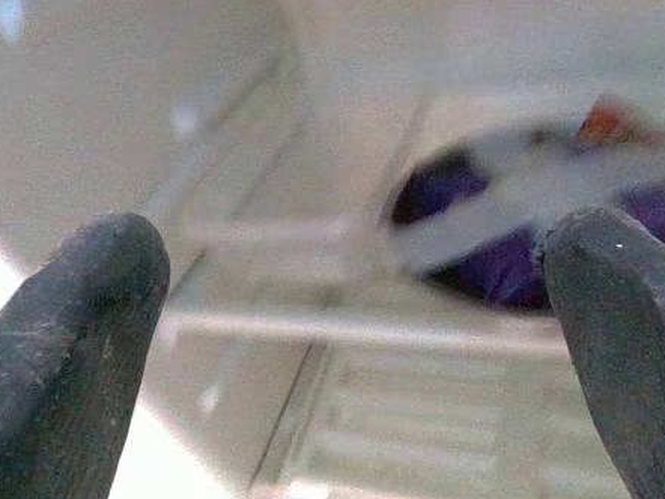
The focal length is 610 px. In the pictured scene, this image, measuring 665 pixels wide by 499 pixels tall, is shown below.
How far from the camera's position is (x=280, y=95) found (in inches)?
17.22

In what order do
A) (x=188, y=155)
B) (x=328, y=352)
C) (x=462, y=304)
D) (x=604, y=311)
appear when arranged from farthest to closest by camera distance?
(x=328, y=352) > (x=188, y=155) > (x=462, y=304) > (x=604, y=311)

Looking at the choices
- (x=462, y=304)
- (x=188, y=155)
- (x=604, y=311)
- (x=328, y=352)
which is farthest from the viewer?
(x=328, y=352)

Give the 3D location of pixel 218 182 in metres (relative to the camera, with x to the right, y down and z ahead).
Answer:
(-0.070, -0.041, 0.364)

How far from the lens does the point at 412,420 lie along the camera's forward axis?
0.422m

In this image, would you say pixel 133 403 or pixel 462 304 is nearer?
pixel 133 403

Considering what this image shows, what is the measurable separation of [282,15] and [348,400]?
290 millimetres

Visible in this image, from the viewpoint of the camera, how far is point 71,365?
65 millimetres

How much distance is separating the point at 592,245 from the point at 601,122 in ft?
0.852

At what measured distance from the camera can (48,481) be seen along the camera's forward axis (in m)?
0.063

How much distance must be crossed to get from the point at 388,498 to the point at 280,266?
17.6 centimetres

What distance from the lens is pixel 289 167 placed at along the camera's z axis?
1.317 ft

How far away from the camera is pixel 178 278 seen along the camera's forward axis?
1.120 feet

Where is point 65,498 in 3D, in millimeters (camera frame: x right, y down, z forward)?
(-29, 27, 67)

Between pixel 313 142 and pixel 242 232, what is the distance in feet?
0.464

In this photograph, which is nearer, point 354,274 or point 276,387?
point 354,274

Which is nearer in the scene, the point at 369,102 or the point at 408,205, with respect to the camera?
the point at 408,205

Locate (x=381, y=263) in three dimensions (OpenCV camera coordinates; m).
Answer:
(0.023, 0.006, 0.286)

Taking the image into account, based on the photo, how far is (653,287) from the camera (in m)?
0.073

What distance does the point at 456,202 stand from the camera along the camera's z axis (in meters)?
0.295

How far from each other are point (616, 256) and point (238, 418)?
37.0 cm

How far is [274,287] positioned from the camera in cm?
32.1

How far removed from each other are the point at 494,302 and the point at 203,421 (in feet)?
0.716
